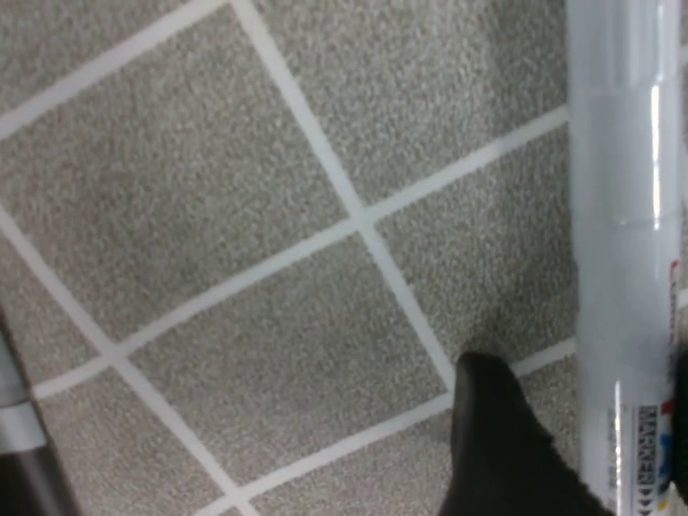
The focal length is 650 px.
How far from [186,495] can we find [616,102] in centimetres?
9.9

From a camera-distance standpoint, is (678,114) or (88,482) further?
(88,482)

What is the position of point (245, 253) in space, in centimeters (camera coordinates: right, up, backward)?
(-1.5, 0.2, -10.5)

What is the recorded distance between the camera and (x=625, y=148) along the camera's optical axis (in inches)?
3.63

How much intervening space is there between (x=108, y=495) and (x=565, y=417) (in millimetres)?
86

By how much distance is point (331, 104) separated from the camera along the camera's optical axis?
9.7 cm

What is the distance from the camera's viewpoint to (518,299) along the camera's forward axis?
109mm

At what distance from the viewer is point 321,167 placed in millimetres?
100

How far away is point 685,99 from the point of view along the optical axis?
3.85 inches

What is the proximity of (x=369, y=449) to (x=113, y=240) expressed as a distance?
0.193 ft

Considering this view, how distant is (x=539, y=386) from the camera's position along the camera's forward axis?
0.12 meters

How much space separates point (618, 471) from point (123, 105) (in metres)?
0.10

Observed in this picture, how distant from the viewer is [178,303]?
0.11 meters

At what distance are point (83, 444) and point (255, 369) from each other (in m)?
0.04

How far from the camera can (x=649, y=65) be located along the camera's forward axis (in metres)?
0.09

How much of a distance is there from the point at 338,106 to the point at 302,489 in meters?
0.07

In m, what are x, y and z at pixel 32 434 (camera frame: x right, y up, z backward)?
(-0.053, -0.029, -0.115)

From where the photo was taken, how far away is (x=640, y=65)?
0.290ft

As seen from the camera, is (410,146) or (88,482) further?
(88,482)

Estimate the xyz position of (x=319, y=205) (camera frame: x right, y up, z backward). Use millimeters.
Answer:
(-3, 10, -103)
